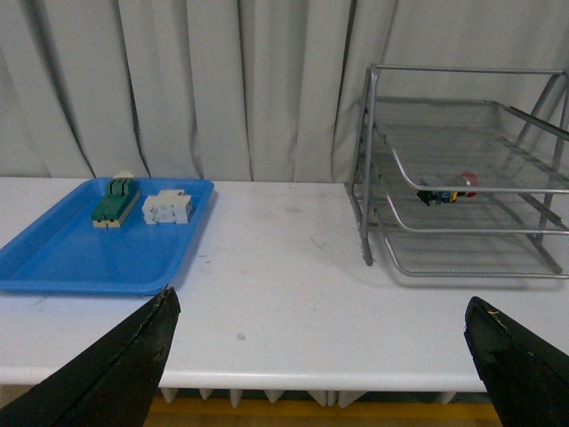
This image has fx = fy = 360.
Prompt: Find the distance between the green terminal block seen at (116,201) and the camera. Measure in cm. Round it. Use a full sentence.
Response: The distance from the camera to the green terminal block seen at (116,201) is 62 centimeters.

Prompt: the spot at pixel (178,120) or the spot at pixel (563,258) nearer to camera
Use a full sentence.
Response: Between the spot at pixel (563,258) and the spot at pixel (178,120), the nearer to the camera turns out to be the spot at pixel (563,258).

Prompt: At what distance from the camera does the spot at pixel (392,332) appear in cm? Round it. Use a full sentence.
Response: The estimated depth of the spot at pixel (392,332) from the camera is 42 centimeters.

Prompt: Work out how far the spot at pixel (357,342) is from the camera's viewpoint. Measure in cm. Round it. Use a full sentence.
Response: The depth of the spot at pixel (357,342) is 41 centimeters.

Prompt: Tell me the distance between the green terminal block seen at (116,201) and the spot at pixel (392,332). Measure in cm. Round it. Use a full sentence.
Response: The real-world distance between the green terminal block seen at (116,201) and the spot at pixel (392,332) is approximately 49 centimeters.

